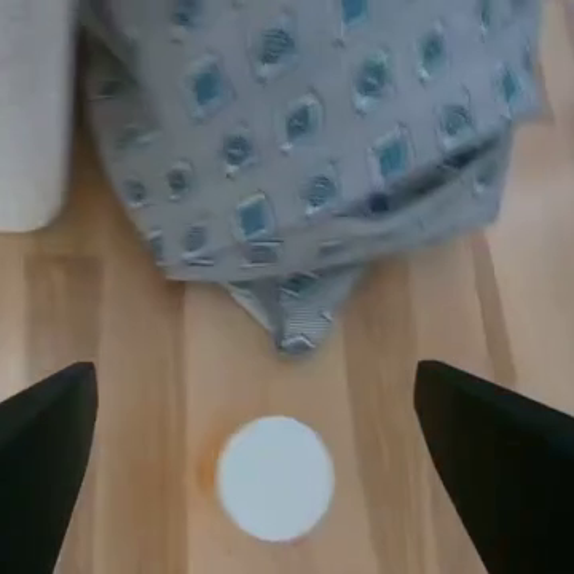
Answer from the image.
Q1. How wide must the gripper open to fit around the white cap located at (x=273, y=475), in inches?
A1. Something like 2.0 in.

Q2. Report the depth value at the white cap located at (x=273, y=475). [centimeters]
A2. 20.8 cm, roughly.

